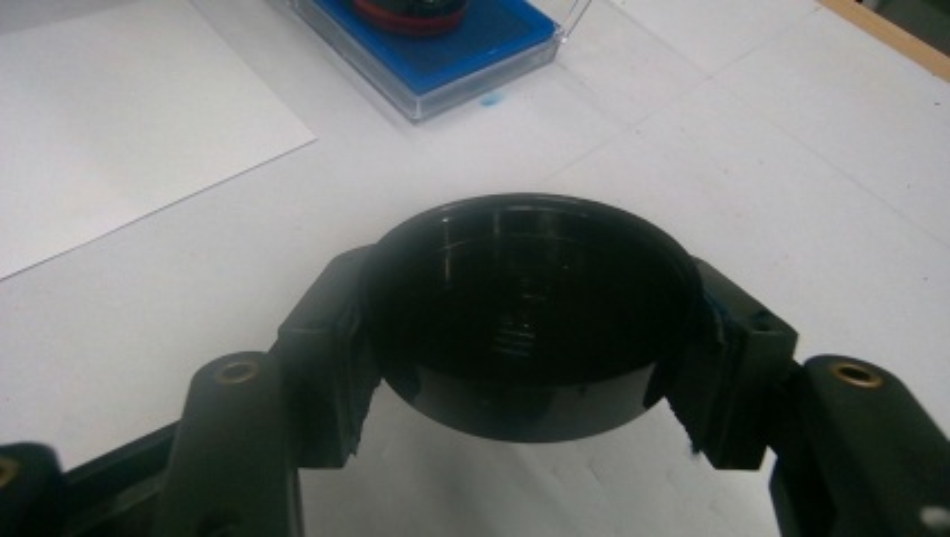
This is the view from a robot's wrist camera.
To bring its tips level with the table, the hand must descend 1.6 inches.
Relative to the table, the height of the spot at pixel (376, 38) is 0.6 inches.
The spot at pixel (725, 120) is 0.0 inches above the table.
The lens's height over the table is 5.4 inches.
